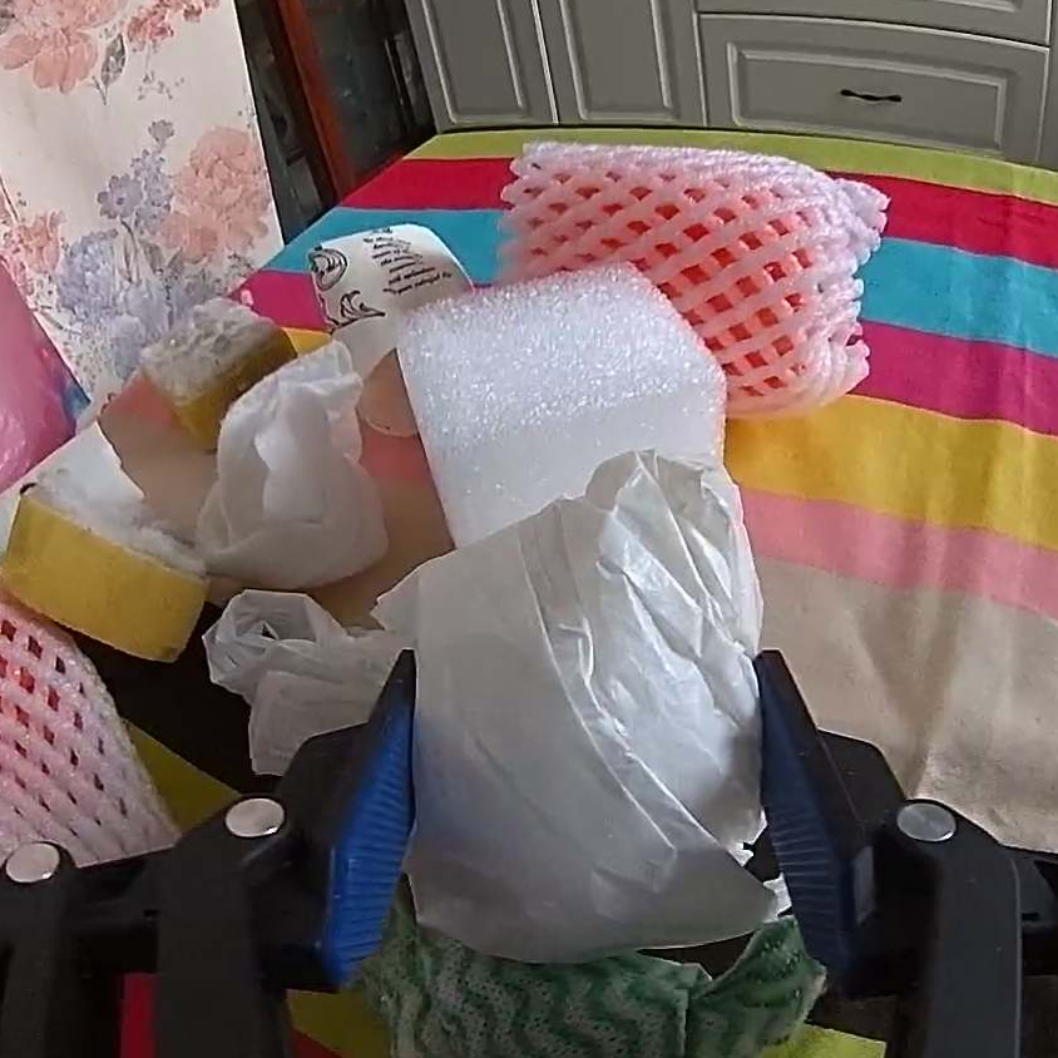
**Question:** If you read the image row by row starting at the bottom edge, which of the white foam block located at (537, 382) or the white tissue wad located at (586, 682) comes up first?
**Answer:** The white tissue wad.

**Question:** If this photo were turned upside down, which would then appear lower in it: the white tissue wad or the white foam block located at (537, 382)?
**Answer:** The white foam block.

